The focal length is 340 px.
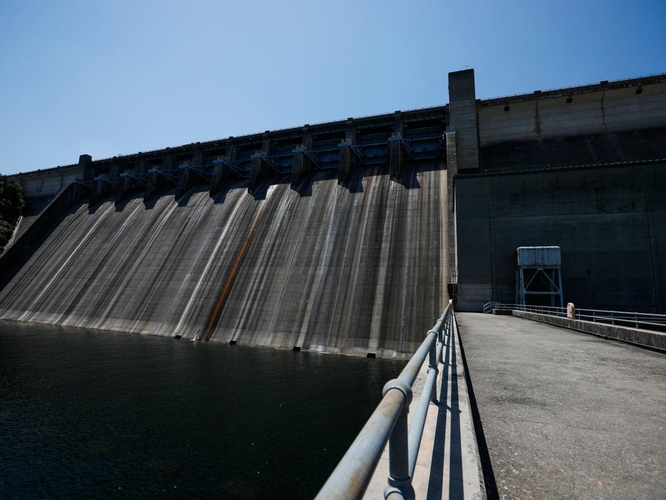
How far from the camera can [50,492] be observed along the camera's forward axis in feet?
21.4

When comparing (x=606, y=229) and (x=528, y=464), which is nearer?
(x=528, y=464)

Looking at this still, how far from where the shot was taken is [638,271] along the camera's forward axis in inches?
793

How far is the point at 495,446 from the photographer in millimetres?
3389

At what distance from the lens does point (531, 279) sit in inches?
823

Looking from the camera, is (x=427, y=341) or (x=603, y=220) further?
(x=603, y=220)

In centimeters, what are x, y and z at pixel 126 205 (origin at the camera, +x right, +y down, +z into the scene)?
(-2462, -525, 3977)

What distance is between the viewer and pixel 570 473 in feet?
9.61

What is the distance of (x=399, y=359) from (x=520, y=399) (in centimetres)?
1448

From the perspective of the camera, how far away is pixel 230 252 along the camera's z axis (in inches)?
1109

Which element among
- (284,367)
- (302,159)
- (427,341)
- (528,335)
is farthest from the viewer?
(302,159)

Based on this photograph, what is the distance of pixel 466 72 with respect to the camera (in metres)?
28.6

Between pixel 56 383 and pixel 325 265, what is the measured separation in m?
16.2

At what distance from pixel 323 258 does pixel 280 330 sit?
6294 mm

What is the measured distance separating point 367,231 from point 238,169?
776 inches

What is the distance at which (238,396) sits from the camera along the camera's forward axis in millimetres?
11495

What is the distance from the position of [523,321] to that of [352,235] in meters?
12.8

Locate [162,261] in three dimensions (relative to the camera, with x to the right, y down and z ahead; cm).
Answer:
(-1517, 103, 2981)

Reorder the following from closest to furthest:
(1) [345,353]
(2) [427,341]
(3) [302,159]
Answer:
(2) [427,341] < (1) [345,353] < (3) [302,159]

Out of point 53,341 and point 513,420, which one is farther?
point 53,341

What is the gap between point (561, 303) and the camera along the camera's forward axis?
791 inches

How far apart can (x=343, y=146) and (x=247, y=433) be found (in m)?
27.0

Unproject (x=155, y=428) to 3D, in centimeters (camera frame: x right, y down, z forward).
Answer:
(-477, 479, 901)
